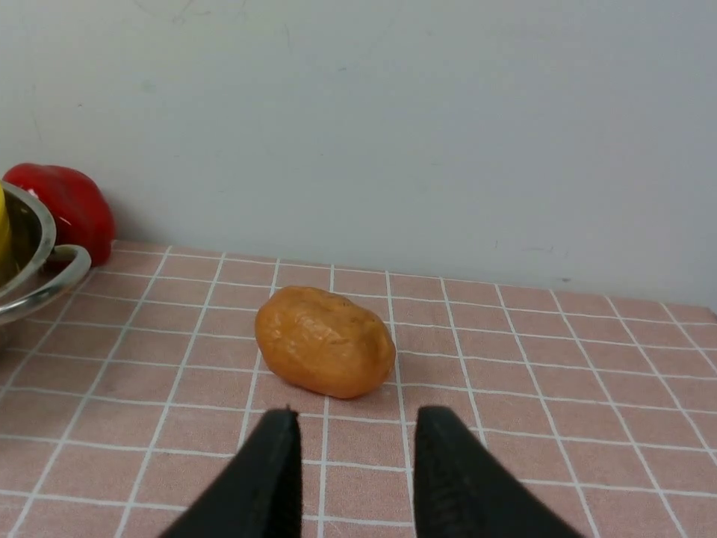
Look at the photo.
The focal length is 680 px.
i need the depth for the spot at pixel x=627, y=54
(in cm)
52.4 cm

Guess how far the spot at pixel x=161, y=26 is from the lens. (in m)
0.528 m

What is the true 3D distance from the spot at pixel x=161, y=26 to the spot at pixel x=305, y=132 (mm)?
137 mm

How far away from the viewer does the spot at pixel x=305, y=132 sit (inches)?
22.1 in

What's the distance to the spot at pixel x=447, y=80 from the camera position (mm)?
538 mm

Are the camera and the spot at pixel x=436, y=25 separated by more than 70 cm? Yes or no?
no

